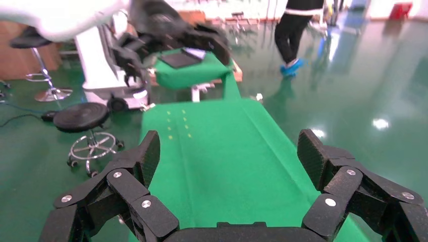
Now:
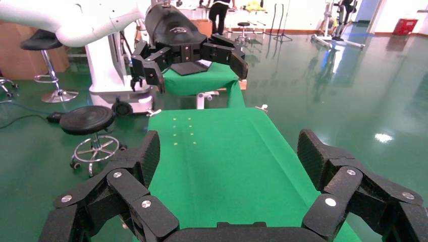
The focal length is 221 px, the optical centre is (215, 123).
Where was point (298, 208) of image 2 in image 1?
[295, 197]
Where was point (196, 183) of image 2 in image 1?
[192, 176]
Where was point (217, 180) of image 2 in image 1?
[214, 173]
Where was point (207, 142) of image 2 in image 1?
[202, 135]
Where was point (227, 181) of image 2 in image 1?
[224, 173]
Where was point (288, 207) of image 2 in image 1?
[286, 196]
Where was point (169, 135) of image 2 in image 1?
[164, 129]
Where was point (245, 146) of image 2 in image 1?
[240, 137]
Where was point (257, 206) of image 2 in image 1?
[254, 197]
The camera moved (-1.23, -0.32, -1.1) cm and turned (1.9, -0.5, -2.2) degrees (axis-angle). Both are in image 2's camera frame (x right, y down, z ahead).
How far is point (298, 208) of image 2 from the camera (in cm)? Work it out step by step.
In image 1: (295, 197)
Lens distortion: small
Without the rotation = (295, 197) rotated by (-1.9, 0.5, 2.2) degrees = (295, 209)
Disparity in x = 295 − 298 = -3 px, too small to triangulate
Depth by eye ≈ 59.2 cm
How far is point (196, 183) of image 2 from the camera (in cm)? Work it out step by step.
In image 1: (192, 176)
Lens distortion: small
Without the rotation = (192, 176) rotated by (-1.9, 0.5, 2.2) degrees = (192, 183)
Disparity in x = 192 − 196 = -4 px, too small to triangulate
Depth by eye ≈ 65.5 cm
